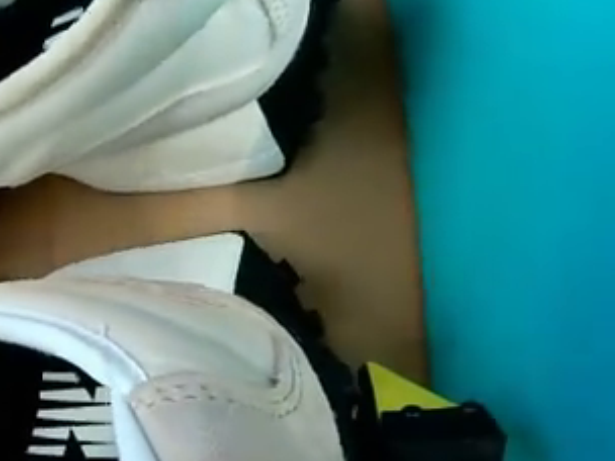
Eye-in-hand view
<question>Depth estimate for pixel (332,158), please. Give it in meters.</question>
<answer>Depth: 0.156 meters.</answer>
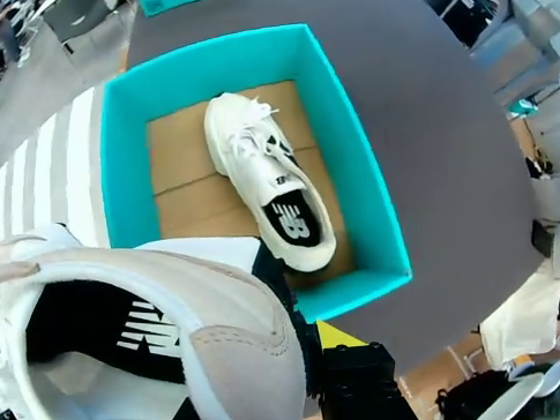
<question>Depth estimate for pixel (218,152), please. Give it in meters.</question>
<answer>Depth: 0.308 meters.</answer>
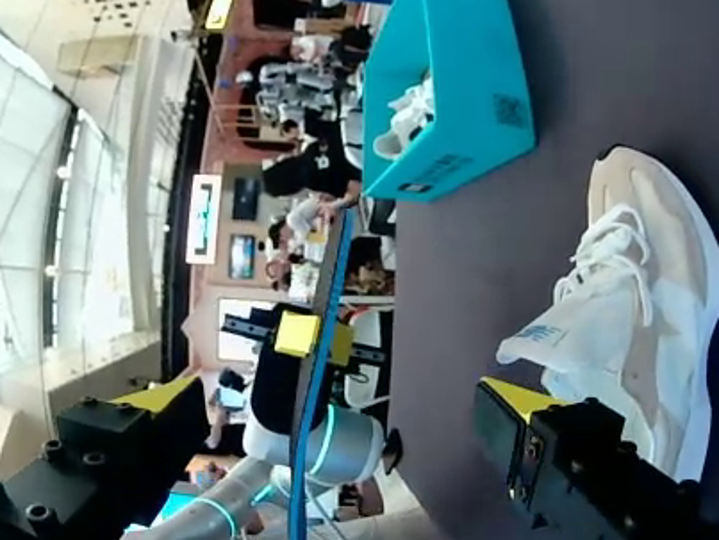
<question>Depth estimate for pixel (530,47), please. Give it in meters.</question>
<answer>Depth: 0.390 meters.</answer>
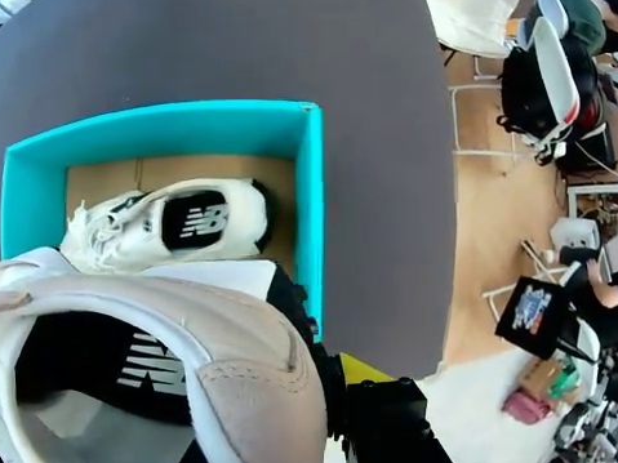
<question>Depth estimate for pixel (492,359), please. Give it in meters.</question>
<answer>Depth: 1.253 meters.</answer>
